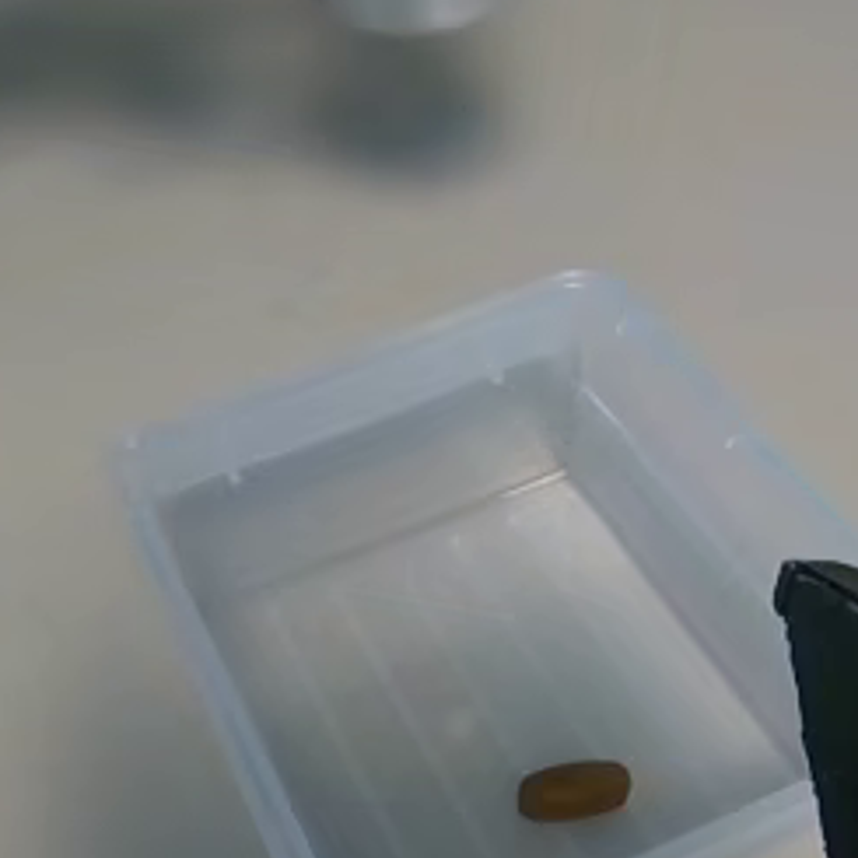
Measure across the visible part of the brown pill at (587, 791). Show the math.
Real span ≈ 1.9 cm
Endpoints: (520, 791), (628, 791)
Span in the image = 628 − 520 = 108 px
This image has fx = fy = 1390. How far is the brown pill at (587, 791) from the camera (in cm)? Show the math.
Distance from the camera = focal length × real span / span in the image = 1390 × 1.9 / 108 = 24.5 cm
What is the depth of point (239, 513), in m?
0.28
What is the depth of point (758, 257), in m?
0.34
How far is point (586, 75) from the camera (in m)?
0.40
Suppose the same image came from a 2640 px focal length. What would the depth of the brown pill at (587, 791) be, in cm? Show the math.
Distance from the camera = focal length × real span / span in the image = 2640 × 1.9 / 108 = 46.4 cm
